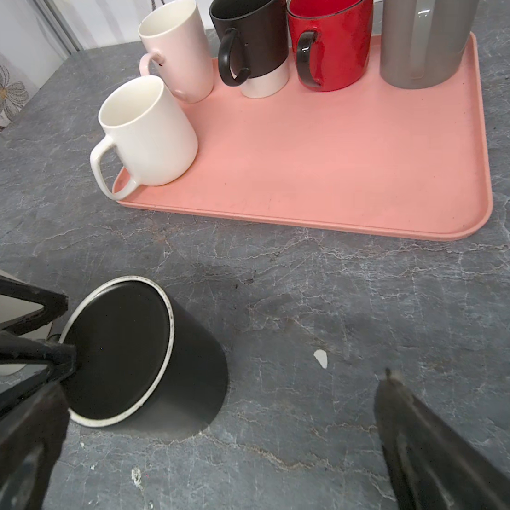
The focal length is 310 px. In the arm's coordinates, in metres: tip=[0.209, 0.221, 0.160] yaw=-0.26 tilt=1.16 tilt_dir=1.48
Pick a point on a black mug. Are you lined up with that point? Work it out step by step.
Black mug: pixel (252, 56)
Spot straight below the gripper: (298, 444)
Gap right in the picture ≈ 0.015 m (measured parallel to the ground, though from here the point appears left of the landing spot)
Gap up in the picture ≈ 0.347 m
Picture right, in the arm's axes = (cos(yaw), sin(yaw)) = (cos(-0.26), sin(-0.26)) = (0.966, -0.257)
Picture up, in the arm's axes = (-sin(yaw), cos(yaw)) = (0.257, 0.966)
Move = gap right × picture right + gap up × picture up = 0.015 × (0.966, -0.257) + 0.347 × (0.257, 0.966) = (0.104, 0.331) m
Goal = tip + move = (0.209, 0.221) + (0.104, 0.331) = (0.313, 0.552) m
Length of the move = √(0.104² + 0.331²) = 0.347 m
Lined up (within 0.02 m)? 0.347 ≥ 0.02, so no
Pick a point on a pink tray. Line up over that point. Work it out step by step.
Pink tray: pixel (365, 158)
Spot straight below the gripper: (298, 444)
Gap right in the picture ≈ 0.102 m
Gap up in the picture ≈ 0.216 m
Picture right, in the arm's axes = (cos(yaw), sin(yaw)) = (cos(-0.26), sin(-0.26)) = (0.966, -0.257)
Picture up, in the arm's axes = (-sin(yaw), cos(yaw)) = (0.257, 0.966)
Move = gap right × picture right + gap up × picture up = 0.102 × (0.966, -0.257) + 0.216 × (0.257, 0.966) = (0.154, 0.182) m
Goal = tip + move = (0.209, 0.221) + (0.154, 0.182) = (0.363, 0.403) m
Length of the move = √(0.154² + 0.182²) = 0.238 m
Lined up before the move (within 0.02 m)? 0.238 ≥ 0.02, so no
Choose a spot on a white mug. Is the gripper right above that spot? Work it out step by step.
White mug: pixel (150, 135)
Spot straight below the gripper: (298, 444)
Gap right in the picture ≈ -0.099 m
Gap up in the picture ≈ 0.251 m
Picture right, in the arm's axes = (cos(yaw), sin(yaw)) = (cos(-0.26), sin(-0.26)) = (0.966, -0.257)
Picture up, in the arm's axes = (-sin(yaw), cos(yaw)) = (0.257, 0.966)
Move = gap right × picture right + gap up × picture up = -0.099 × (0.966, -0.257) + 0.251 × (0.257, 0.966) = (-0.031, 0.268) m
Goal = tip + move = (0.209, 0.221) + (-0.031, 0.268) = (0.178, 0.489) m
Length of the move = √((-0.031)² + 0.268²) = 0.270 m
Lined up (within 0.02 m)? 0.270 ≥ 0.02, so no
